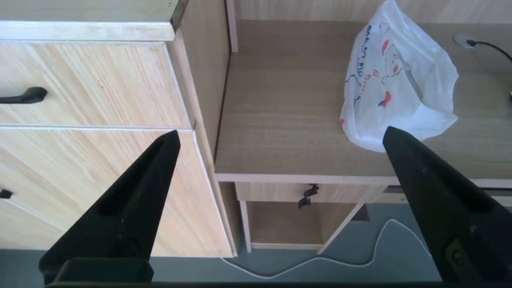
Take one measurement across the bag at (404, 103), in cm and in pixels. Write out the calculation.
Actual span ~ 22.3 cm
Endpoints: (352, 51), (437, 135)
Span in the image = sqrt((437 - 352)**2 + (135 - 51)**2) = 120 px
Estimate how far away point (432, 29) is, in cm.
69.6
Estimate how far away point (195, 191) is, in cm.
51.5
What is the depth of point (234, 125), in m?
0.506
